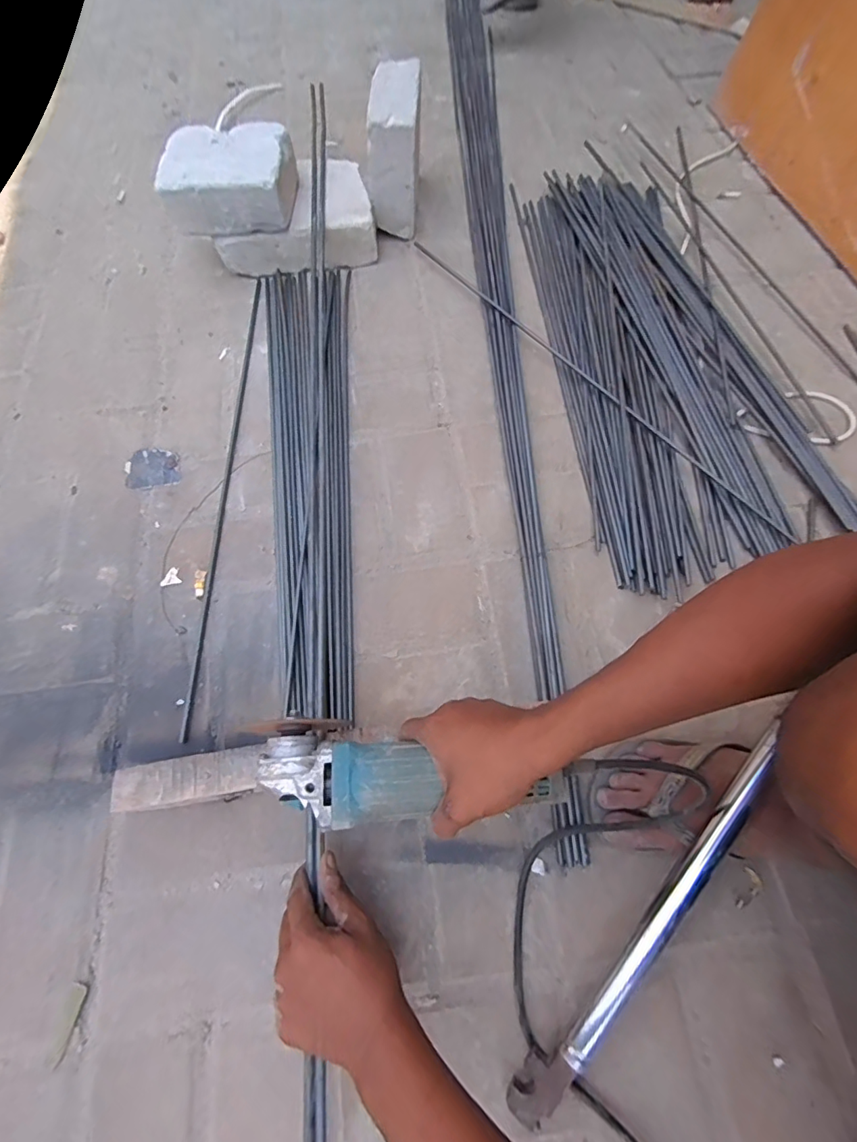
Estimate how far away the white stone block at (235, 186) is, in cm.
77.7
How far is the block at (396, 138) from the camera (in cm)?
82.7
